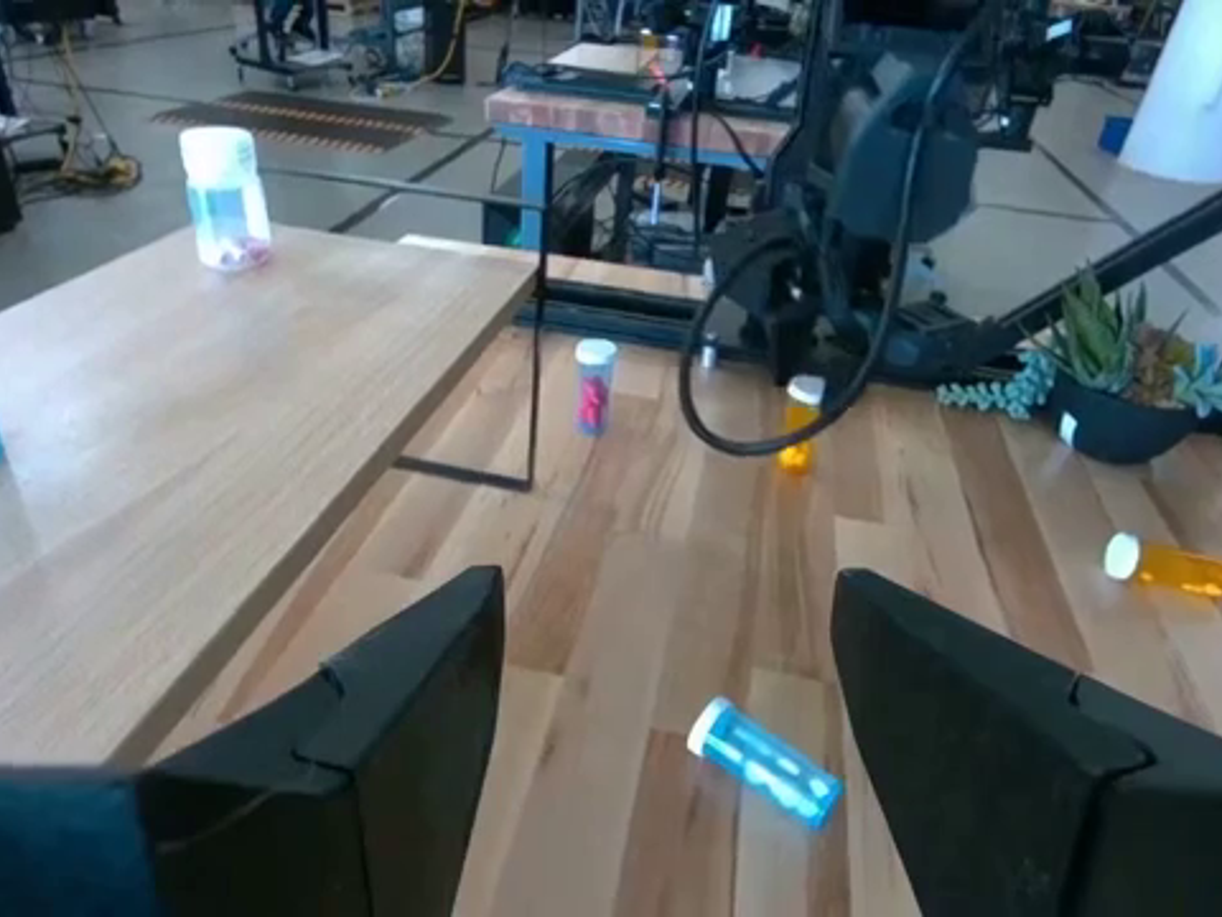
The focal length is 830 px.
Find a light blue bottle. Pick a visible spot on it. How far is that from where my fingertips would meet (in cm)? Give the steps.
Where the fingertips would meet: pixel (685, 609), depth ~ 11.0 cm
Light blue bottle: pixel (731, 739), depth ~ 35.1 cm
Ahead = object depth - fingertip depth = 35.1 - 11.0 = 24.1 cm
Right of the fingertips ~ 4.2 cm
Down from the fingertips ~ 9.8 cm
Straight-line distance = sqrt(ahead**2 + right**2 + down**2) = sqrt(24.1**2 + 4.2**2 + 9.8**2) = 26.4 cm
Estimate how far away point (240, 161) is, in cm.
39.7
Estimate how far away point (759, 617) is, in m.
0.44
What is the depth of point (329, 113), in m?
4.51
